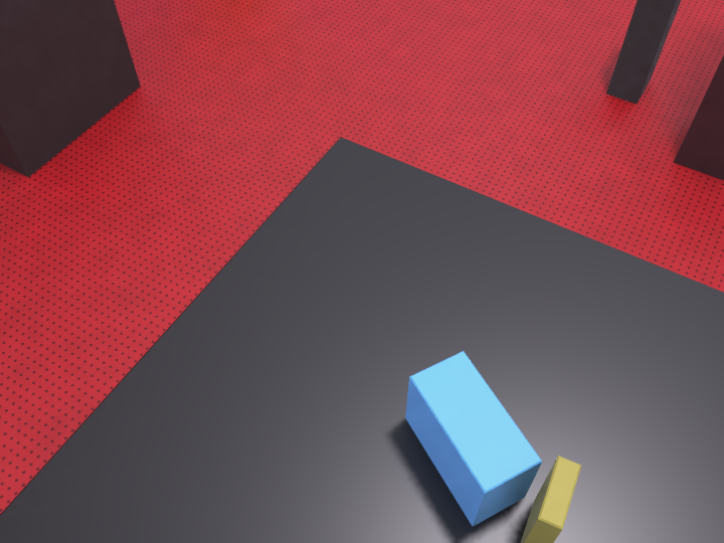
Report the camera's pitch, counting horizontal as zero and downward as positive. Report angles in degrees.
53
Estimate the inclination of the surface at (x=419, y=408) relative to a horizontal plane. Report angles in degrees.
90
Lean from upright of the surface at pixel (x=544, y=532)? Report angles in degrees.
0
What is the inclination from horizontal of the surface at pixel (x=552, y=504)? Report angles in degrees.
0
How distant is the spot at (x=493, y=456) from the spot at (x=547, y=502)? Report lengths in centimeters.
3
